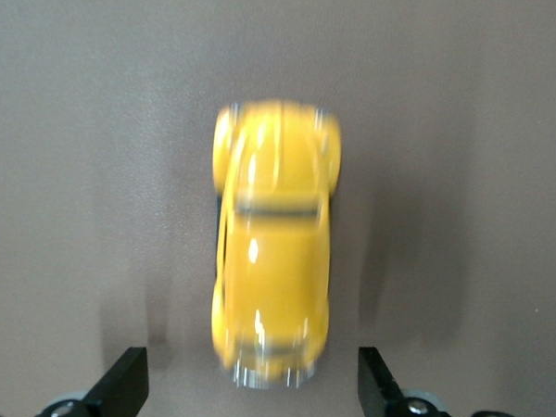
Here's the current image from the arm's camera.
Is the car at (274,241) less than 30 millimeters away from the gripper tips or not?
No
